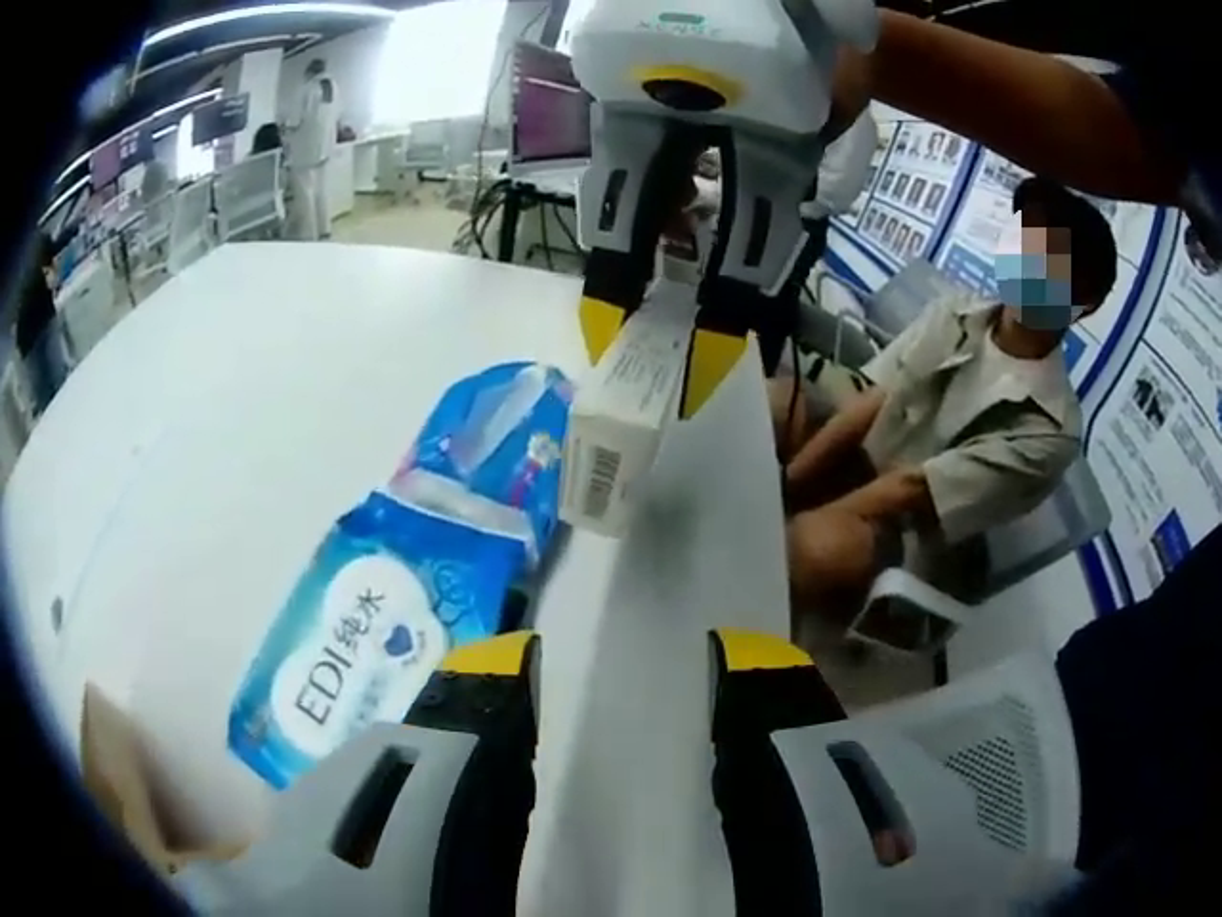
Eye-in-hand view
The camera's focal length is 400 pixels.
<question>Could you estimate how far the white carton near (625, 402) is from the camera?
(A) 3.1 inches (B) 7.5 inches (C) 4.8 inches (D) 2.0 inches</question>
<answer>(C) 4.8 inches</answer>
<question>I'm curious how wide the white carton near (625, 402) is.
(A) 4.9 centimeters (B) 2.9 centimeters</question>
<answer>(B) 2.9 centimeters</answer>
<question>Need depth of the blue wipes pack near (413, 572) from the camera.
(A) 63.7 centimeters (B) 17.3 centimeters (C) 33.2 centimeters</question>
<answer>(B) 17.3 centimeters</answer>
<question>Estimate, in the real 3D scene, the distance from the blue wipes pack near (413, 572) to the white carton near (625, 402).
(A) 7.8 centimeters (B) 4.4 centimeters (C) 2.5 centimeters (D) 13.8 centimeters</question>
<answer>(D) 13.8 centimeters</answer>
